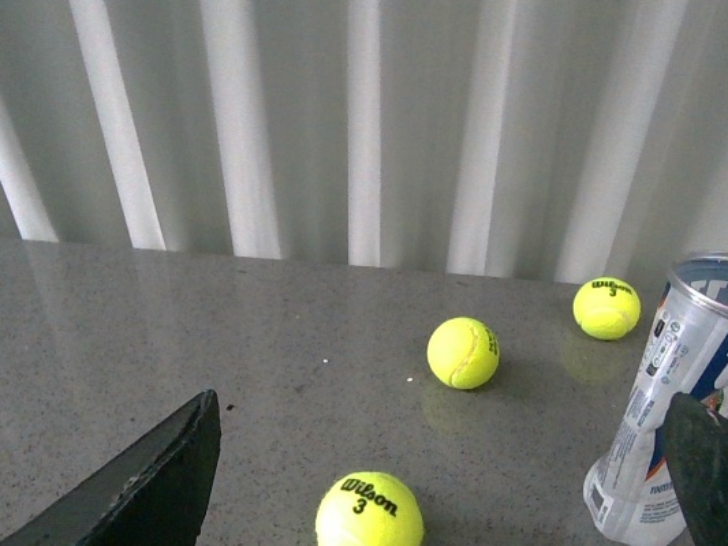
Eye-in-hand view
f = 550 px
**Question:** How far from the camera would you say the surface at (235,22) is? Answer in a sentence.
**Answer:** The depth is 23.1 inches.

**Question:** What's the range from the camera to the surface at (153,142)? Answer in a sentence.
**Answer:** I'd say 26.6 inches.

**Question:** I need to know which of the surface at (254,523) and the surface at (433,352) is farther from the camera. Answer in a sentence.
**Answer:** That would be the surface at (433,352).

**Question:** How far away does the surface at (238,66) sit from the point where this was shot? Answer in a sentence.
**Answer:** It's about 24.0 inches away.

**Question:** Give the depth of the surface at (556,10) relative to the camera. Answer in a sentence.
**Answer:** The surface at (556,10) sits about 21.8 inches away.

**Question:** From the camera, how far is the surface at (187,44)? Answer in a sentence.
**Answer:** That's 24.9 inches.

